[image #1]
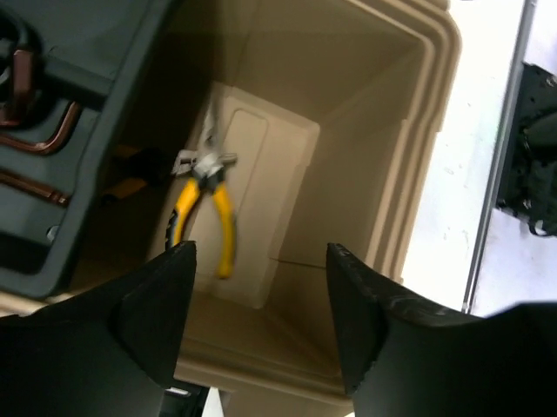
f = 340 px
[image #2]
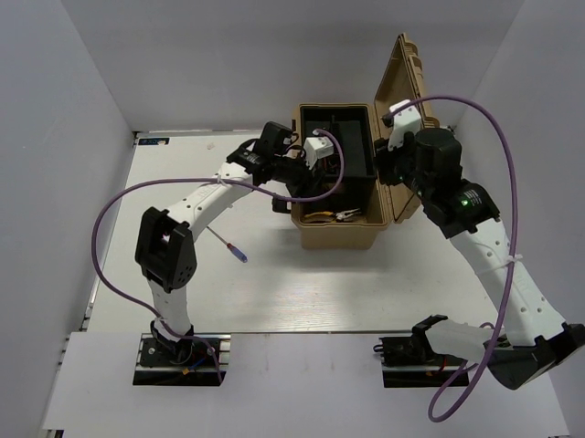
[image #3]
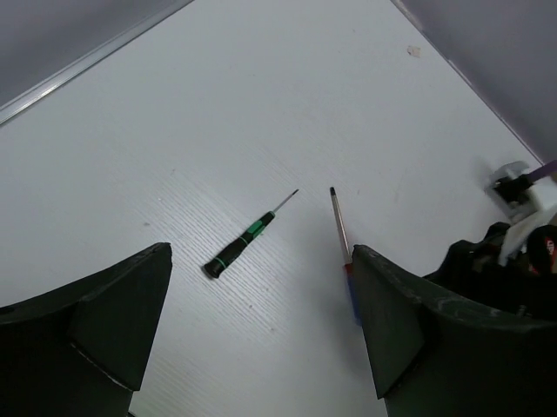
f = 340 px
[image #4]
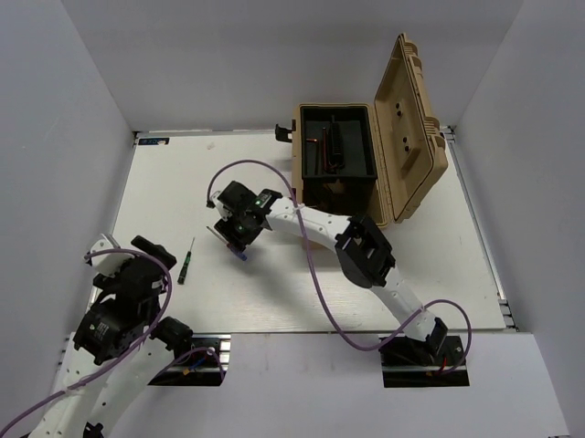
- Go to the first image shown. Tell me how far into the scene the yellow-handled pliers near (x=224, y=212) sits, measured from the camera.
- 0.314 metres
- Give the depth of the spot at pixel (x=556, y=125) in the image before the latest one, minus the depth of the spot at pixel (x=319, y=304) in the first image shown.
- 0.397 metres
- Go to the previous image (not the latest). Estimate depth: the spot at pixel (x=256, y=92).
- 0.430 metres
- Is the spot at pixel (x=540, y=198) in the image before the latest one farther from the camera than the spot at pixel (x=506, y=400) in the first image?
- yes
